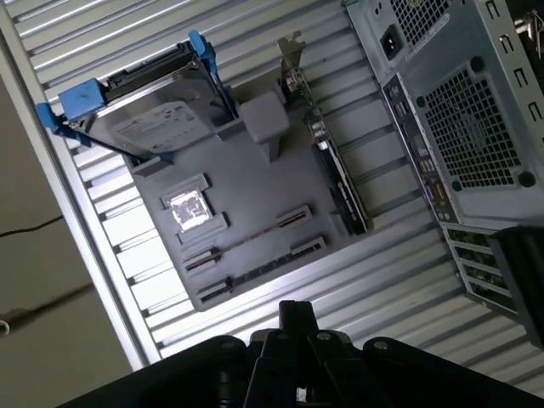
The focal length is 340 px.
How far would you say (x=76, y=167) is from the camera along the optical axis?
0.37 m

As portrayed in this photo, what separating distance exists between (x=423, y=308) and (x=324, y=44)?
0.31 meters

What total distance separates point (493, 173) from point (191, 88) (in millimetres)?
229

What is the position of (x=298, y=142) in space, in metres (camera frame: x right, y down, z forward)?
(0.028, -0.070, 0.362)

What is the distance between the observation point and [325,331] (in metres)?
0.12

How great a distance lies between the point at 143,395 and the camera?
8.3 cm

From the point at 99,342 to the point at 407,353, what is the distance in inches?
52.67

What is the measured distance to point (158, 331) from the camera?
0.38 m

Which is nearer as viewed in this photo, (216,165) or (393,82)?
(393,82)

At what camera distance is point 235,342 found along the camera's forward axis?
4.30 inches

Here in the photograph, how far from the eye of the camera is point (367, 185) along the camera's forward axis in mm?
369

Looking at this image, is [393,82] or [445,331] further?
[445,331]

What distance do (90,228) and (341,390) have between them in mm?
369

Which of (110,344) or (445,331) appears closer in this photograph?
(445,331)

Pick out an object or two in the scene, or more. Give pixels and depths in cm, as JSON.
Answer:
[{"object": "small silver chip", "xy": [189, 208], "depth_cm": 35.3}, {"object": "grey holder", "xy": [256, 162], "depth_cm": 36.2}]

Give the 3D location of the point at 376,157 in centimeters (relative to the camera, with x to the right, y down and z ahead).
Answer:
(11.5, -5.5, 36.9)

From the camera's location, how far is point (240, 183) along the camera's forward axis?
0.36 m

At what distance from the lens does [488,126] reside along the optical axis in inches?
8.99
